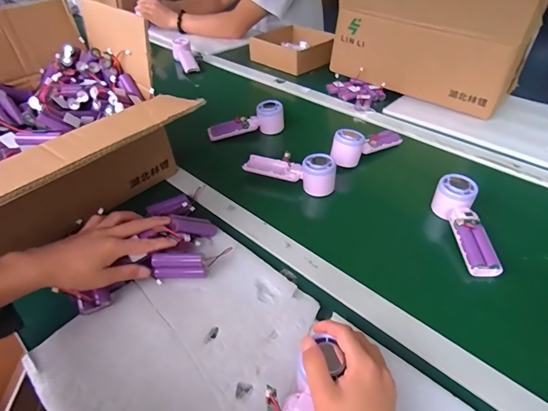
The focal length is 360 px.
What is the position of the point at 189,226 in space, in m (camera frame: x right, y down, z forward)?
(-0.120, 0.030, 0.512)

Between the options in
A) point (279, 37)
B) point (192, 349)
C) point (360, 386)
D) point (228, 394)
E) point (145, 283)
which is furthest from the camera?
point (279, 37)

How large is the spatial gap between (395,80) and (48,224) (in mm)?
780

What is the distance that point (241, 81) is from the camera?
3.715 feet

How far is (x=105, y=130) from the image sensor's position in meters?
0.48

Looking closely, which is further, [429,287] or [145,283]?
[429,287]

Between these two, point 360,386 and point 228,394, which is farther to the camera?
point 228,394

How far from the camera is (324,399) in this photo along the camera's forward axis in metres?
0.30

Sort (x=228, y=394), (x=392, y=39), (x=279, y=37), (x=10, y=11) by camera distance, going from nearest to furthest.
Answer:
1. (x=228, y=394)
2. (x=10, y=11)
3. (x=392, y=39)
4. (x=279, y=37)

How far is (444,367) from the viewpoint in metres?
0.40

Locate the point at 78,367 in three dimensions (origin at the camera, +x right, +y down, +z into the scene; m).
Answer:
(-0.215, 0.178, 0.397)

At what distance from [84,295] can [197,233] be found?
6.38 inches

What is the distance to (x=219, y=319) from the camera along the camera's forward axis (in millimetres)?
438

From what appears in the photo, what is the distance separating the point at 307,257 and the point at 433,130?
487 mm

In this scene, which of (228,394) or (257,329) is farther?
(257,329)

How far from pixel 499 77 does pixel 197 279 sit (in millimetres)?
702

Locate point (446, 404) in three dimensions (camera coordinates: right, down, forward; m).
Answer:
(0.172, 0.198, 0.361)

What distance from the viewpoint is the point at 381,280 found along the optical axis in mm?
597

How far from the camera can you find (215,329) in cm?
42.7

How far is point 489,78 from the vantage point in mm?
736

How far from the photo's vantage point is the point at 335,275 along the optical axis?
1.610ft

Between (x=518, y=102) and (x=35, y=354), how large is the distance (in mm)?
1032

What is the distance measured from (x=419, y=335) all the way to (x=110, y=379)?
35.5cm
